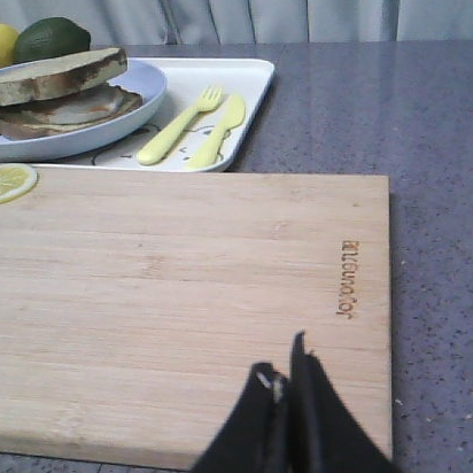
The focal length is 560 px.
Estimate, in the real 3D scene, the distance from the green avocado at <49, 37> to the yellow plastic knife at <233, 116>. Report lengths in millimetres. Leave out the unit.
242
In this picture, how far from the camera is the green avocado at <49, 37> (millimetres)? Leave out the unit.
622
